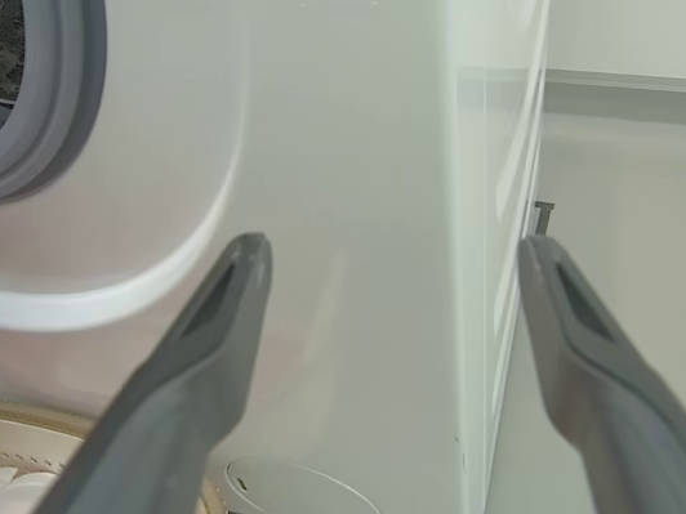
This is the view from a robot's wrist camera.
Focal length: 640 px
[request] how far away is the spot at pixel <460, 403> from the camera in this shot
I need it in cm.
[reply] Roughly 29.1cm.
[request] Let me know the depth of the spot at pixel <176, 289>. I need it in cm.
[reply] It's 28.8cm away.
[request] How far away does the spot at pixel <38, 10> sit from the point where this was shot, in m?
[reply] Somewhere near 0.222m.
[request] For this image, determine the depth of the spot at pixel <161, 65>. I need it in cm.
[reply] Looks like 22.7cm.
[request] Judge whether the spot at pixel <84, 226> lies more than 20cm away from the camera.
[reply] Yes.
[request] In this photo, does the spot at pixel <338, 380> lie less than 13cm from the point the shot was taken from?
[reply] No.
